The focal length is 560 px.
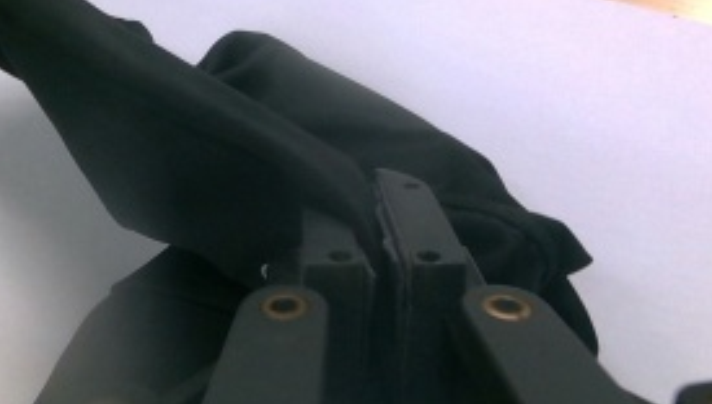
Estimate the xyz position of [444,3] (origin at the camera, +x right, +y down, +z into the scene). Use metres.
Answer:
(0.053, -0.121, 0.343)

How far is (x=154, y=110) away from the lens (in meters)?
0.131

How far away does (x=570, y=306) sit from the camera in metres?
0.189

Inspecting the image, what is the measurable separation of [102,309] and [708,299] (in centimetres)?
20.9

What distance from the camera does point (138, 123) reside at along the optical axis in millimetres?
138

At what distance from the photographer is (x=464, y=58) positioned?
0.304 m

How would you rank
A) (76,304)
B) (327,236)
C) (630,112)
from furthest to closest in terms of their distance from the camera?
1. (630,112)
2. (76,304)
3. (327,236)

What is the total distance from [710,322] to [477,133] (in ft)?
0.373

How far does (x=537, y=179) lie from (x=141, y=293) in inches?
6.45

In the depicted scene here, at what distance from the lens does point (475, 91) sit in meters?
0.283

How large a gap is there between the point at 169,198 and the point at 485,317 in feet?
0.359

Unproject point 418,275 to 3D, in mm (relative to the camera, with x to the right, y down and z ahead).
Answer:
(9, 10, 82)

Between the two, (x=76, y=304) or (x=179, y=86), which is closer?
(x=179, y=86)

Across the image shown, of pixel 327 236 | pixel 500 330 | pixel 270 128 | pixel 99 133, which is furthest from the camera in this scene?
pixel 99 133

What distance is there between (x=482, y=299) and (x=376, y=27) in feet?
0.893

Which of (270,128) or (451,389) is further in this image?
(270,128)

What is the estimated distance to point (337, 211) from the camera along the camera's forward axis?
0.335 ft

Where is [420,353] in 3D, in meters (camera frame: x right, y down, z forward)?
(0.009, 0.022, 0.084)

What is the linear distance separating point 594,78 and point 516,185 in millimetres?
93

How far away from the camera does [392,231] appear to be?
9.3cm

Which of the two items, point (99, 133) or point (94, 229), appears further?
point (94, 229)

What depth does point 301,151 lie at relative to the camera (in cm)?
11.8

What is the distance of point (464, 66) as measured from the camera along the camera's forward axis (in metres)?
0.299
